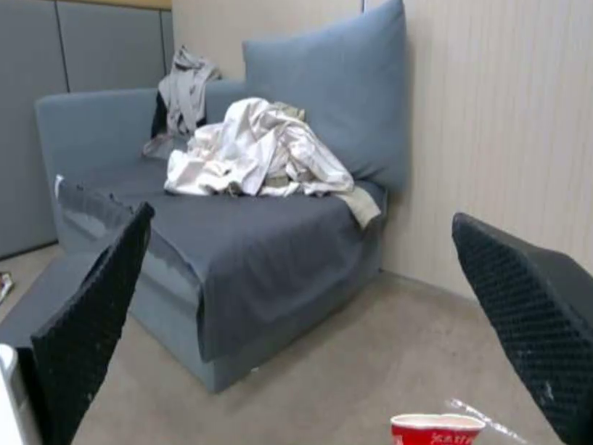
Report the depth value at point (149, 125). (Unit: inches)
69.8 inches
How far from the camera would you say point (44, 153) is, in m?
1.528 metres
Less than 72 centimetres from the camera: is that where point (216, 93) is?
nope
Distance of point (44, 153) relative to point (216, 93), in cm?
81.0 centimetres
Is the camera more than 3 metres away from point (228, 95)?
nope
